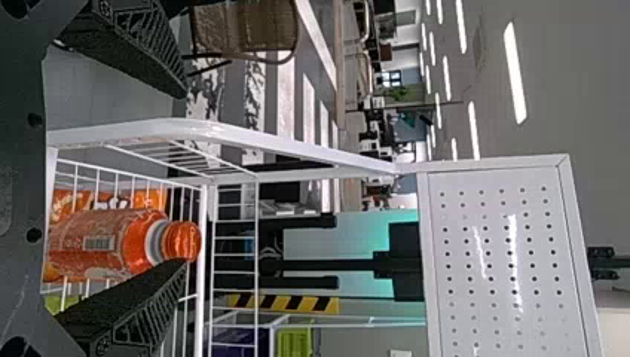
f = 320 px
Which is nearer to the camera, would you say: point [284, 304] or point [440, 269]?
Answer:
point [440, 269]
Say the depth of point [140, 128]. (in inches) Number only.
Answer:
10.6
Could you check which is nearer to the camera, point [140, 269] or point [439, 275]?
Answer:
point [140, 269]
From the camera, how far is point [479, 280], in inches? Number only.
Answer:
16.2
Measure the straight-line distance from point [284, 304] to point [140, 269]. (in inches) Number only.
Answer:
77.8
Along the viewing direction, how far away is point [174, 226], in inches? Number only.
Answer:
11.1
